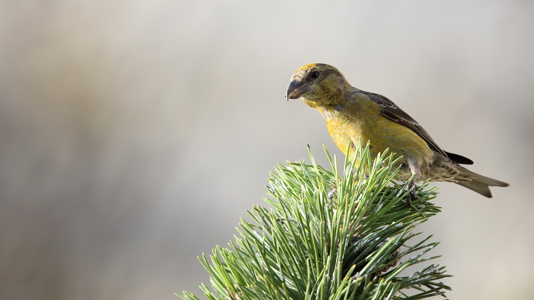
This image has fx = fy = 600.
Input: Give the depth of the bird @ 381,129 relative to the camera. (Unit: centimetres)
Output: About 38.0 cm.
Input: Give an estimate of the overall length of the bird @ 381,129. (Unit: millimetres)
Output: Around 150 mm long.
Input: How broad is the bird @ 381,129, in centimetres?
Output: That'd be about 4.3 cm.
